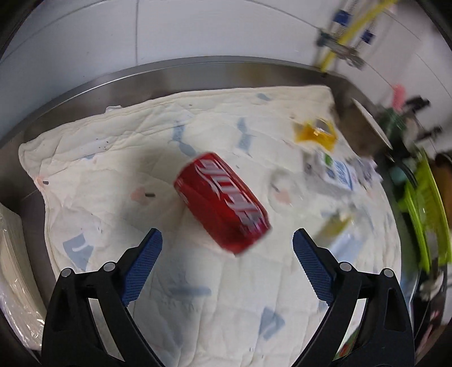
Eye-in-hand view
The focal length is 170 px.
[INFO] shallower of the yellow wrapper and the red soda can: the red soda can
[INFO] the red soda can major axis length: 10.2 cm
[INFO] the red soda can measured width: 6.4 cm
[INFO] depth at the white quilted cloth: 16.8 cm
